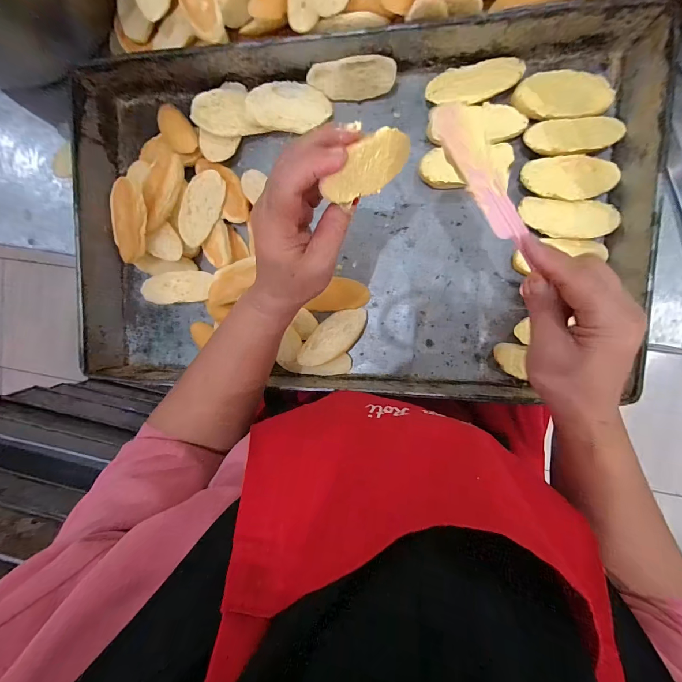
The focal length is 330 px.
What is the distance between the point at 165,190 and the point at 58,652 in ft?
1.304

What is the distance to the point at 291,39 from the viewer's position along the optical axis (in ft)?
1.079

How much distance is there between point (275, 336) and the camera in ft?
0.930

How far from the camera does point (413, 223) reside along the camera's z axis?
0.392 metres

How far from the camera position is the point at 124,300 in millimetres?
453

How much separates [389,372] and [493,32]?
1.180ft

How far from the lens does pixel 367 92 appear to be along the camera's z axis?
14.64 inches

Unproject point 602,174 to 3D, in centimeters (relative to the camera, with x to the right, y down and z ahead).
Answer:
(27.0, -17.2, 34.0)

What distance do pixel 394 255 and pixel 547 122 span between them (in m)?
0.204

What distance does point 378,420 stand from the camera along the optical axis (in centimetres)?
26.5

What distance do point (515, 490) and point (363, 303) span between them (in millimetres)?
256

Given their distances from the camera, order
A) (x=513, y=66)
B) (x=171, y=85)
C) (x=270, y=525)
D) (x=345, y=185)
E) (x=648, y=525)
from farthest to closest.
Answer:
(x=171, y=85) → (x=513, y=66) → (x=648, y=525) → (x=345, y=185) → (x=270, y=525)

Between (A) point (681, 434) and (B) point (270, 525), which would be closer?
(B) point (270, 525)

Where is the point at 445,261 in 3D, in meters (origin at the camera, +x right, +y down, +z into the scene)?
(0.125, -0.095, 0.392)

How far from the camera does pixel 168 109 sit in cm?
40.6

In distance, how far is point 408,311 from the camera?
1.315 ft

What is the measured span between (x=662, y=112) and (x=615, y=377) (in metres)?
0.269

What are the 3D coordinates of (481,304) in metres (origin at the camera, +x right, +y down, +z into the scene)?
(0.166, -0.043, 0.387)

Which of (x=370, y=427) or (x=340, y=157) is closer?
(x=340, y=157)

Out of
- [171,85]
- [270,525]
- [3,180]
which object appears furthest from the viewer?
[3,180]

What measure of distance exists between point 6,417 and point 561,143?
897mm

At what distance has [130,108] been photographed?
434mm
